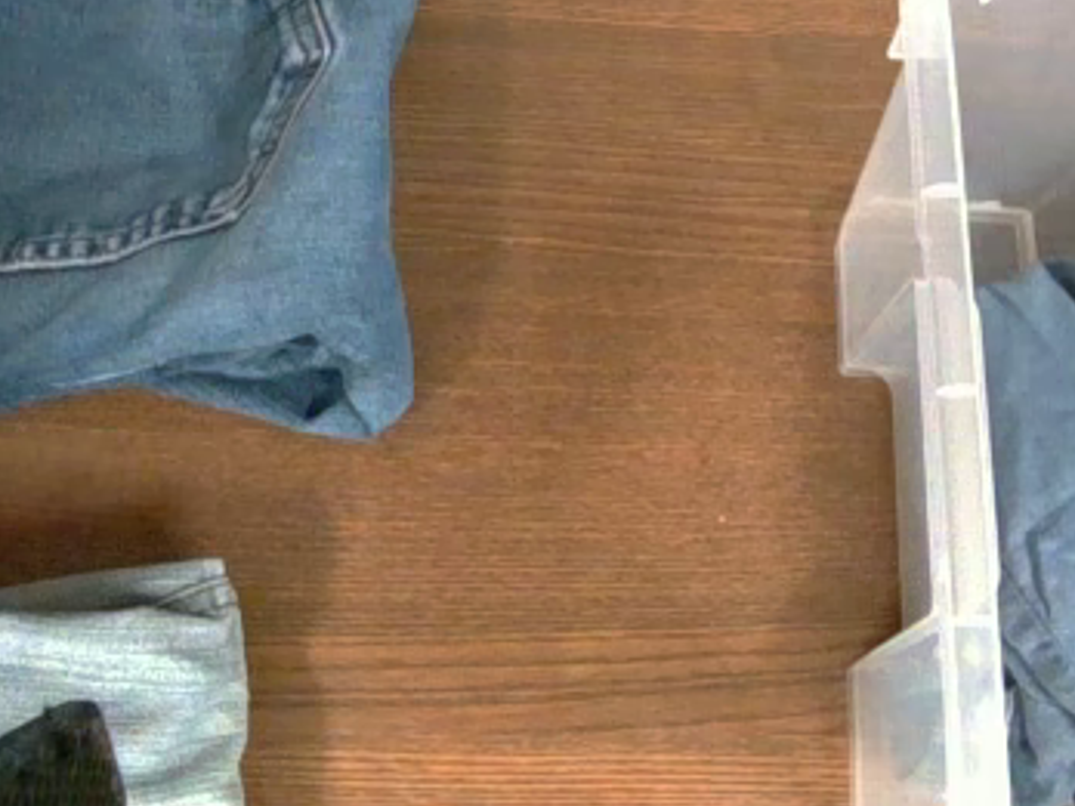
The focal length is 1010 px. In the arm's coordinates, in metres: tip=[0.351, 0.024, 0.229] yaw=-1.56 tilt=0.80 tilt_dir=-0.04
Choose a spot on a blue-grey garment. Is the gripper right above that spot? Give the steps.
Blue-grey garment: pixel (10, 57)
Going straight down, the gripper lands at: (575, 750)
Error right in the image ~ -0.200 m
Error up in the image ~ 0.221 m
Image right, in the arm's axes = (cos(yaw), sin(yaw)) = (cos(-1.56), sin(-1.56)) = (0.011, -1.000)
Image up, in the arm's axes = (-sin(yaw), cos(yaw)) = (1.000, 0.011)
Move = error right * image right + error up * image up = -0.200 * (0.011, -1.000) + 0.221 * (1.000, 0.011) = (0.219, 0.202) m
Target = tip + move = (0.351, 0.024) + (0.219, 0.202) = (0.570, 0.226) m
Distance to move = sqrt(0.219**2 + 0.202**2) = 0.298 m
Lined up (within 0.02 m)? 0.298 >= 0.02, so no
